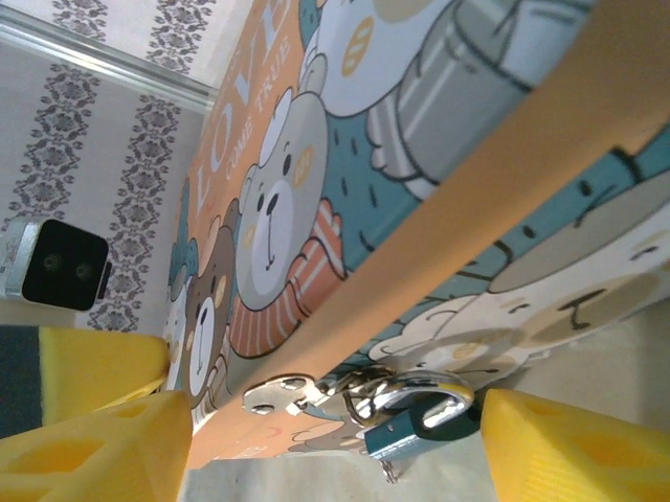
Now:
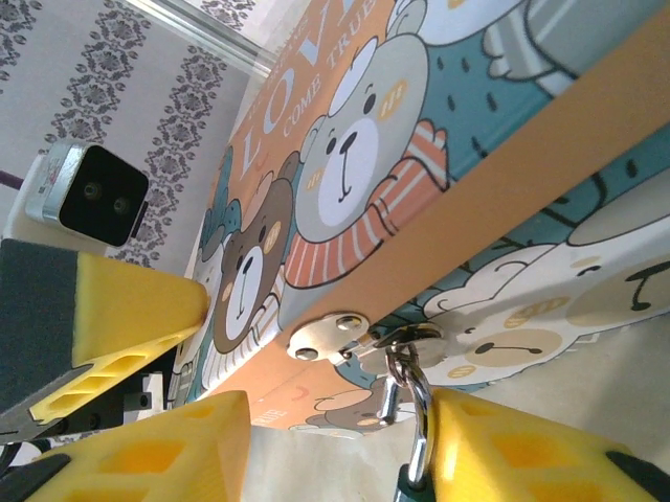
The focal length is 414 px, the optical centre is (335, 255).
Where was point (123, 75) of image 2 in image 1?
[79, 134]
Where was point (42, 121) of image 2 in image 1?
[4, 191]
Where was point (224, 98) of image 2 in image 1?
[183, 141]
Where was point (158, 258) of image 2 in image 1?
[140, 307]
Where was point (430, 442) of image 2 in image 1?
moved
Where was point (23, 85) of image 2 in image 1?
out of view
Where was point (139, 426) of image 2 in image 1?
moved
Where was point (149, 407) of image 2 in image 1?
hidden
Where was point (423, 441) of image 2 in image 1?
moved
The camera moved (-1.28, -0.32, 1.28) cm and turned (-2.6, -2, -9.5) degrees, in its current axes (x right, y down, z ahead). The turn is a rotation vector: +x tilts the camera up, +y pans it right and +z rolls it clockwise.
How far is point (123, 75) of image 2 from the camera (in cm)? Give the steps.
In image 1: (79, 134)
Lens distortion: small
Corrected for the turn = (79, 134) rotated by (2.6, 2, 9.5) degrees = (119, 76)
Disparity in x = 119 − 123 = -4 px, too small to triangulate
Estimated depth ≈ 65.3 cm
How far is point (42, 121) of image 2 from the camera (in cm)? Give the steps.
In image 1: (4, 191)
Lens distortion: small
Corrected for the turn = (4, 191) rotated by (2.6, 2, 9.5) degrees = (40, 122)
Disparity in x = 40 − 42 = -2 px, too small to triangulate
Estimated depth ≈ 59.6 cm
